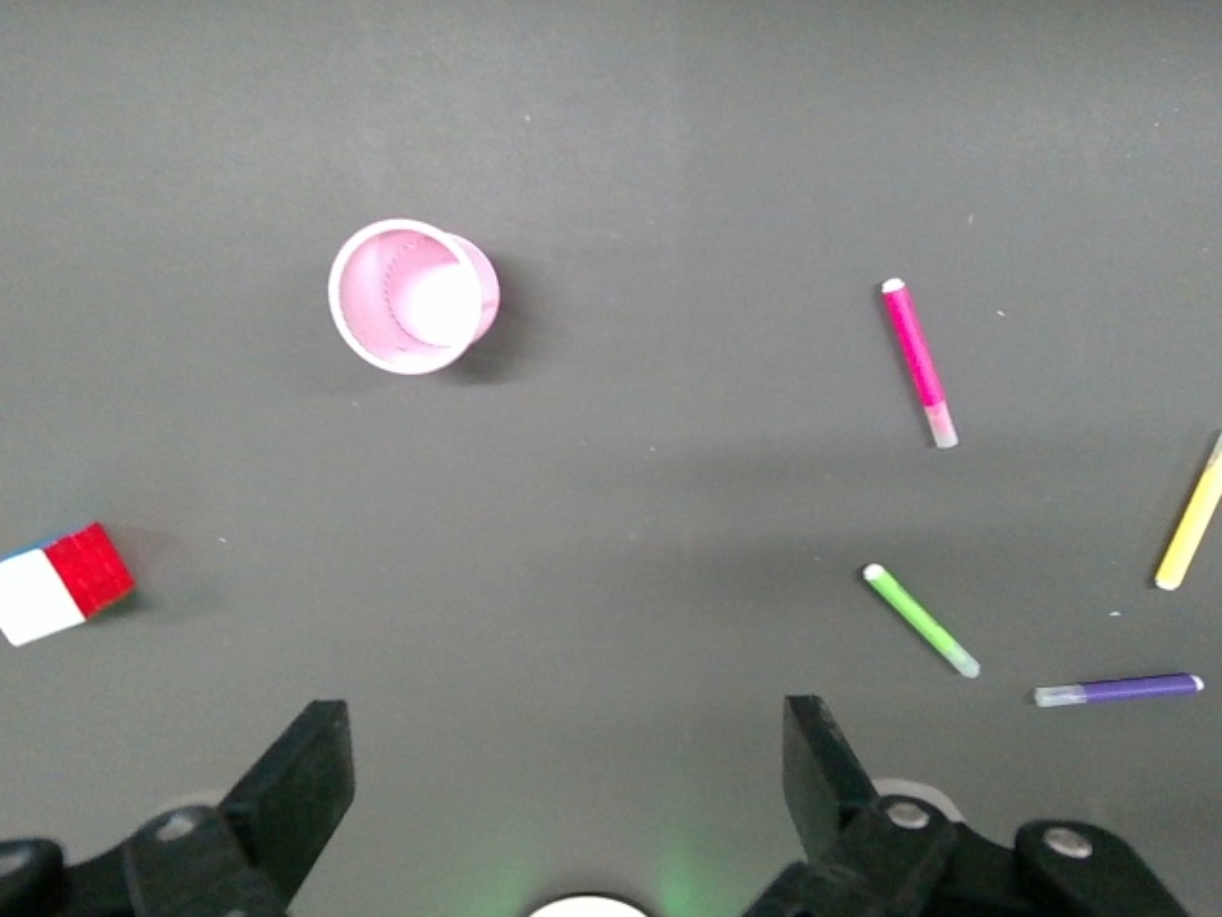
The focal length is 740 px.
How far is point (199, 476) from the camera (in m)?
0.567
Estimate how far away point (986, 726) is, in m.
0.628
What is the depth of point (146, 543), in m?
0.581
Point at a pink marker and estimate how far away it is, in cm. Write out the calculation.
Location: (917, 365)
Endpoints: (890, 279), (949, 445)
Span in the image = sqrt((949 - 890)^2 + (445 - 279)^2) = 176 px
Physical span: about 13.3 cm
Distance = focal length * physical span / span in the image = 740 * 13.3 / 176 = 55.9 cm
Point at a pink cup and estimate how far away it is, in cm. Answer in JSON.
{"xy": [417, 295], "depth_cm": 52.8}
